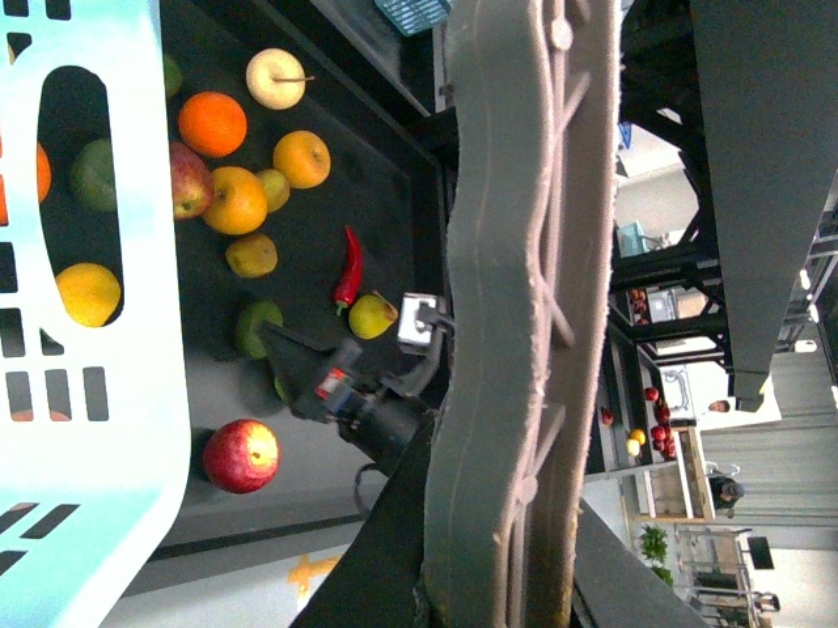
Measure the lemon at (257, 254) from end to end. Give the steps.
Real size ≈ 5.9 cm
Opposite edges: (229, 264), (275, 249)
Size in pixels = √((275 − 229)² + (264 − 249)²) = 48 px
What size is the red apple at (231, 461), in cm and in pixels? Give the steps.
Real size ≈ 8.0 cm
Opposite edges: (207, 474), (277, 439)
Size in pixels = √((277 − 207)² + (474 − 439)²) = 78 px
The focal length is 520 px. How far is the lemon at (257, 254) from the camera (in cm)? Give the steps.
Depth = focal length × real size ÷ size in pixels = 520 × 5.9 ÷ 48 = 63.9 cm
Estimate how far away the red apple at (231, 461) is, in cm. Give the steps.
Depth = focal length × real size ÷ size in pixels = 520 × 8.0 ÷ 78 = 53.3 cm
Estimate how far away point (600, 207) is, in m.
0.06
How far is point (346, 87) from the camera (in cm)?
85.0
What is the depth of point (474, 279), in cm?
6.3
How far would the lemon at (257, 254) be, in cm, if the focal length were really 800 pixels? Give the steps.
Depth = focal length × real size ÷ size in pixels = 800 × 5.9 ÷ 48 = 98.3 cm
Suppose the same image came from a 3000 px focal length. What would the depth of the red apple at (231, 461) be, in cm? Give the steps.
Depth = focal length × real size ÷ size in pixels = 3000 × 8.0 ÷ 78 = 307.7 cm
